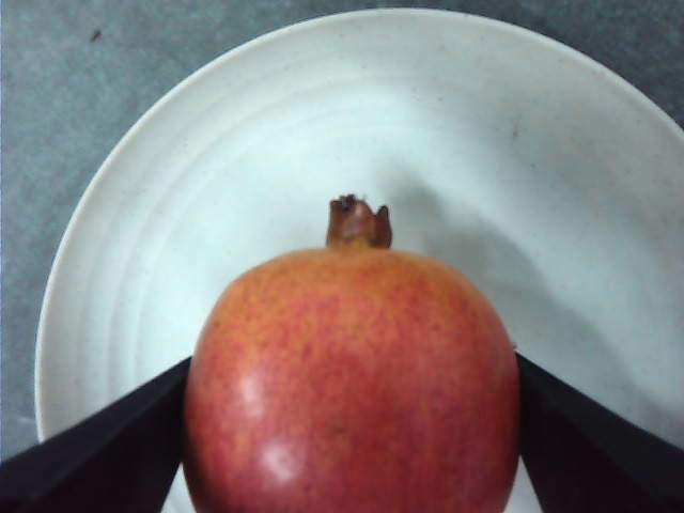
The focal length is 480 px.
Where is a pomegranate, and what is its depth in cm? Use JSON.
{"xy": [353, 379], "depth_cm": 8.2}
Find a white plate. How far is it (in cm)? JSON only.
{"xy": [521, 166], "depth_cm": 14.9}
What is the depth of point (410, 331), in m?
0.09
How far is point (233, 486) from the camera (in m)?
0.08
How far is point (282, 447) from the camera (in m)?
0.08
